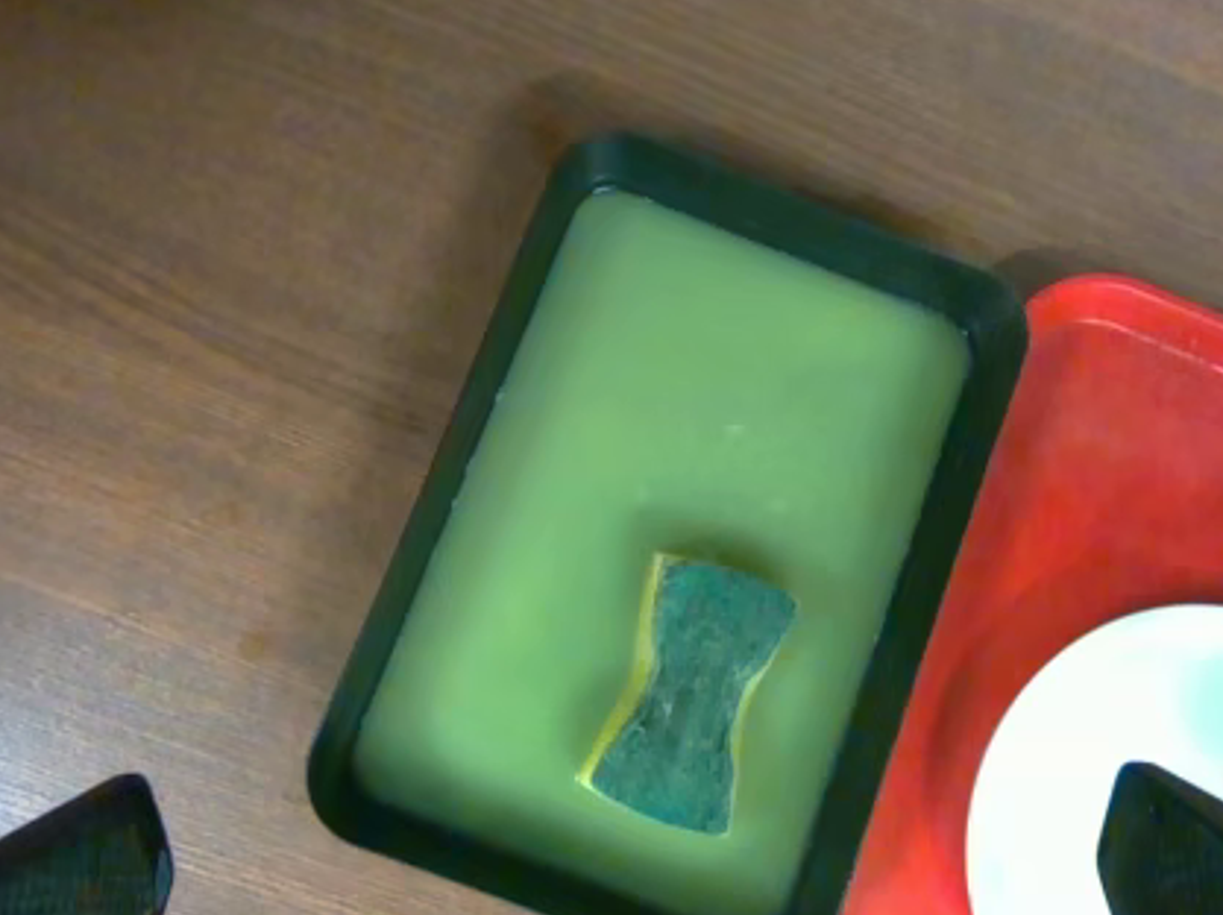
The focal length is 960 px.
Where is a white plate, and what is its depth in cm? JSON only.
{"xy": [1198, 687], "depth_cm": 37.6}
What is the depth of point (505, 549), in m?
0.363
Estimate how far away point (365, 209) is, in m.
0.384
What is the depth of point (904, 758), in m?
0.366
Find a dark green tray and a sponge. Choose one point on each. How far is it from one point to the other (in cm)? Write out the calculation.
Dark green tray: at (629, 162), depth ≈ 36.6 cm
Sponge: at (714, 614), depth ≈ 35.4 cm
Offset across the image ≈ 17.5 cm
Depth offset = 36.6 - 35.4 = 1.2 cm
Total distance = sqrt(offset across the image^2 + depth offset^2) = sqrt(17.5^2 + 1.2^2) = 17.5 cm
